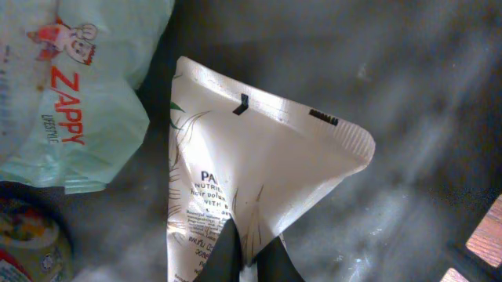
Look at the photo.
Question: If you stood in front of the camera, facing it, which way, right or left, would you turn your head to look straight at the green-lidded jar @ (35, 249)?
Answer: right

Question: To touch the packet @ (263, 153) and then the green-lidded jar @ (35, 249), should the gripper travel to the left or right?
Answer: left

